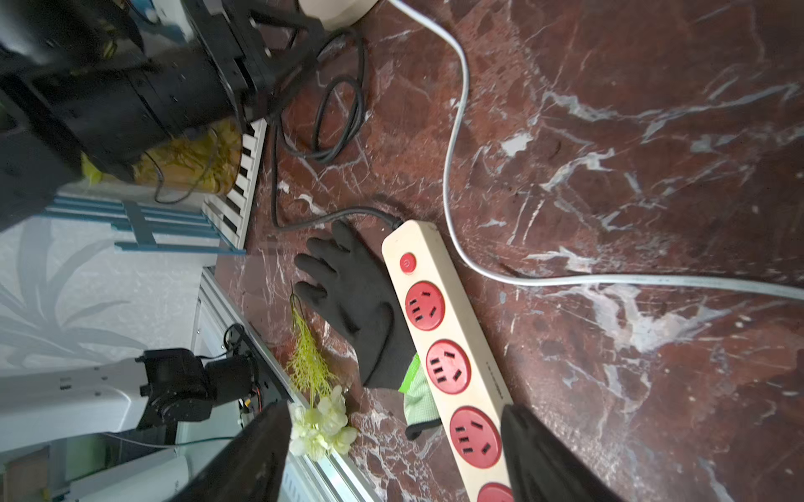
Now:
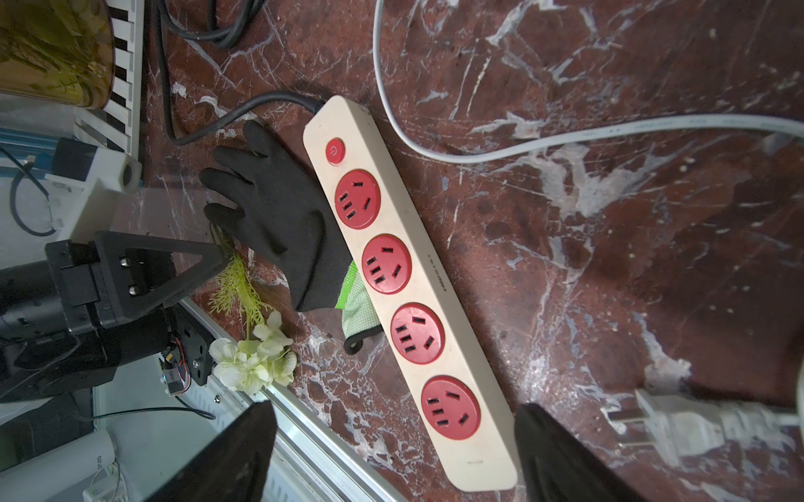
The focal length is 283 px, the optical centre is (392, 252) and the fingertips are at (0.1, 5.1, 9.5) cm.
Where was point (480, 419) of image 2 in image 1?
out of view
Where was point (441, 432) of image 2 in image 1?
out of view
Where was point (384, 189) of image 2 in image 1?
[448, 301]
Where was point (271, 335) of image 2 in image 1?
[333, 410]
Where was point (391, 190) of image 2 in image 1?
[454, 302]
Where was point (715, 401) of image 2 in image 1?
out of view
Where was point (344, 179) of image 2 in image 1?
[414, 287]
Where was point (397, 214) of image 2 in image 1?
[459, 324]
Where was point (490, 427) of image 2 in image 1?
out of view
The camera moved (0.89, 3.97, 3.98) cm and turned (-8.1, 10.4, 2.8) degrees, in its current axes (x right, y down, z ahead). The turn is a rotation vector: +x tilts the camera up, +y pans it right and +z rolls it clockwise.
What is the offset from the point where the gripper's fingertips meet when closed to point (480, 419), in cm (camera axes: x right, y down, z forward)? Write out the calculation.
Same point in image 1: out of view, so can't triangulate
Estimated depth ≈ 16.2 cm
Right of the camera ≈ 5.0 cm
Down from the camera ≈ 8.9 cm
Offset = (right, down, depth) − fingertips = (5.0, 8.9, 16.2) − (0.1, 5.1, 9.5) = (4.9, 3.8, 6.7) cm
If I closed now, would that point be between the fingertips? no
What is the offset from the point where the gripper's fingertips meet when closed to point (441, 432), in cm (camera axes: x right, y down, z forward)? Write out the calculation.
Same point in image 1: out of view, so can't triangulate
Estimated depth ≈ 17.4 cm
Right of the camera ≈ 3.0 cm
Down from the camera ≈ 10.4 cm
Offset = (right, down, depth) − fingertips = (3.0, 10.4, 17.4) − (0.1, 5.1, 9.5) = (2.9, 5.3, 7.9) cm
If I closed now, would that point be between the fingertips? no
